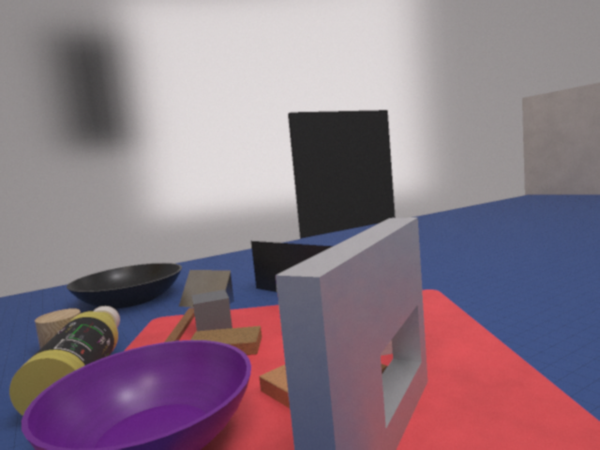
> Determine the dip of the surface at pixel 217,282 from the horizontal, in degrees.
54°
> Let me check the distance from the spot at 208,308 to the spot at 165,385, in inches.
5.1 inches
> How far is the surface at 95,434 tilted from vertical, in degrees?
57°
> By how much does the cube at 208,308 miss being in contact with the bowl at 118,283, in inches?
4.4 inches
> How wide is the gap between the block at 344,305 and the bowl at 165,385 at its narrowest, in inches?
2.3 inches
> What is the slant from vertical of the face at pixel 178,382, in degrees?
47°
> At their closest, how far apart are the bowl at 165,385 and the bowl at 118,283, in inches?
9.2 inches
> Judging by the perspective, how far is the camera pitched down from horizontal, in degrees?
8°
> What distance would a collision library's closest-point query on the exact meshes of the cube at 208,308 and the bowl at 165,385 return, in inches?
4.1 inches
